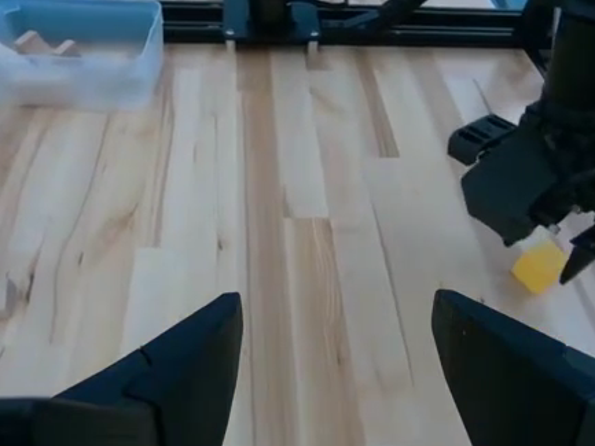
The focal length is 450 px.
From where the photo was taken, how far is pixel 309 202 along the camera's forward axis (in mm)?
433

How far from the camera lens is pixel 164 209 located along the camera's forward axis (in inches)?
16.37

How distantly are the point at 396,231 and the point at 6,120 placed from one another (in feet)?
1.391

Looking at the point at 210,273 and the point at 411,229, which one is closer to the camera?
the point at 210,273

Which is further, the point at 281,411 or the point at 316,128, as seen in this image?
the point at 316,128

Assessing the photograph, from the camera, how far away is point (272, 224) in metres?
0.414

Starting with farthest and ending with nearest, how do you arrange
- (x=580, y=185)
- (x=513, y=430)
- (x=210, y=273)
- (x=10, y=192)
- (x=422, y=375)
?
(x=10, y=192) → (x=210, y=273) → (x=422, y=375) → (x=580, y=185) → (x=513, y=430)

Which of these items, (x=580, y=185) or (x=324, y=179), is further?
(x=324, y=179)

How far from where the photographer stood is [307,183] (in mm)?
449

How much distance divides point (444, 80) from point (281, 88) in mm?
213

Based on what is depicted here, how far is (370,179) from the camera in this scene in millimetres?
459

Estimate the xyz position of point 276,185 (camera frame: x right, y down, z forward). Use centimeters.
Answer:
(-2.0, -3.6, 44.3)

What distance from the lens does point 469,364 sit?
3.41 inches

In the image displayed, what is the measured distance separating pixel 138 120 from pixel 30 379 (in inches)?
11.27

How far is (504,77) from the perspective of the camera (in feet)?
1.940

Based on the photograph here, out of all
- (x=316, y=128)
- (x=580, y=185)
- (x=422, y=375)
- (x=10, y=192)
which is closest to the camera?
(x=580, y=185)

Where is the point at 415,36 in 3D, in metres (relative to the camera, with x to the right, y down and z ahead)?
(0.161, -0.254, 0.611)

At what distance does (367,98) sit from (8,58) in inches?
15.28

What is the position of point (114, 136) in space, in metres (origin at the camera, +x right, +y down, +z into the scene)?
(-0.193, -0.091, 0.471)

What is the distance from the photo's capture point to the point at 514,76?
595 millimetres

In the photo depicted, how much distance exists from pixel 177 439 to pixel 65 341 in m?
0.315

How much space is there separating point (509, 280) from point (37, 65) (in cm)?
50.4

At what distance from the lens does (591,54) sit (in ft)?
0.800
